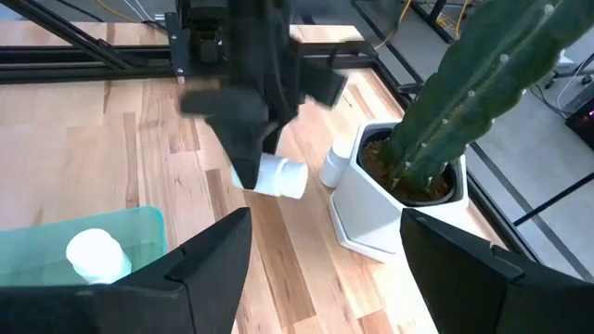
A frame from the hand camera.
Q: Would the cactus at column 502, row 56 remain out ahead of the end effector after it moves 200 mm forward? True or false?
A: false
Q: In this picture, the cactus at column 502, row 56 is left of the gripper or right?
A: right
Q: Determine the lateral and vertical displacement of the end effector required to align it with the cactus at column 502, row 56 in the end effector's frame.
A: 129 mm right; 56 mm up
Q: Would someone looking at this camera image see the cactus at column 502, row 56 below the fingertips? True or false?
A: false
